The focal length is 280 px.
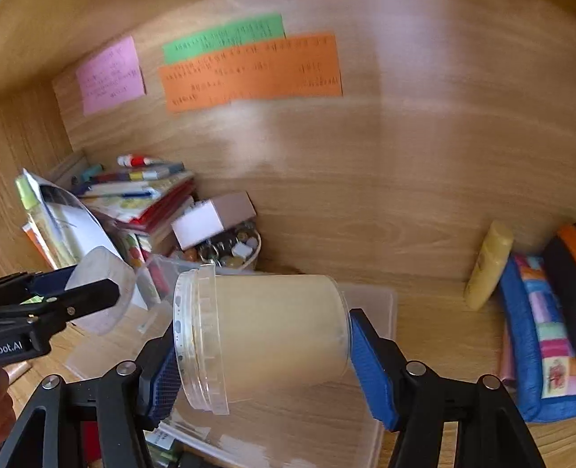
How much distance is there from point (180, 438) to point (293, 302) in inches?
4.74

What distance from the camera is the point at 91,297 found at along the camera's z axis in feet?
0.428

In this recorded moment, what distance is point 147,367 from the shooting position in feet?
0.230

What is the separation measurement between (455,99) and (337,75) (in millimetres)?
114

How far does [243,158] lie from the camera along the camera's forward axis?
1.011ft

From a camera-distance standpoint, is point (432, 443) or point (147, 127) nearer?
point (432, 443)

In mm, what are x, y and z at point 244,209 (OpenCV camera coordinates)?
(-51, -29, 317)

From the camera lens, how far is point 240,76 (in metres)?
0.250

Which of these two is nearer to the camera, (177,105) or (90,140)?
(177,105)

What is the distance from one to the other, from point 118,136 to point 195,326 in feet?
1.222

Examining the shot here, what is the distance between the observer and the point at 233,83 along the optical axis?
256 millimetres

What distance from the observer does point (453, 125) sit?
0.705ft

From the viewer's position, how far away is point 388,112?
0.232m

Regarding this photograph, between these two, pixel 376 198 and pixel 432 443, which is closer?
pixel 432 443

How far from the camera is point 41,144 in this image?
0.309 meters

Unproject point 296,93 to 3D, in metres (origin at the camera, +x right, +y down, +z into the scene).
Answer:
(0.010, -0.138, 0.247)

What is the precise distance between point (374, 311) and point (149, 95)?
1.163 ft

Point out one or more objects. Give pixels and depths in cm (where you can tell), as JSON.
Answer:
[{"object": "yellow tube", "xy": [488, 265], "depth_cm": 22.7}, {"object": "cream-filled clear jar", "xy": [269, 337]}, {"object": "bin", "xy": [342, 436], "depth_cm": 18.0}]
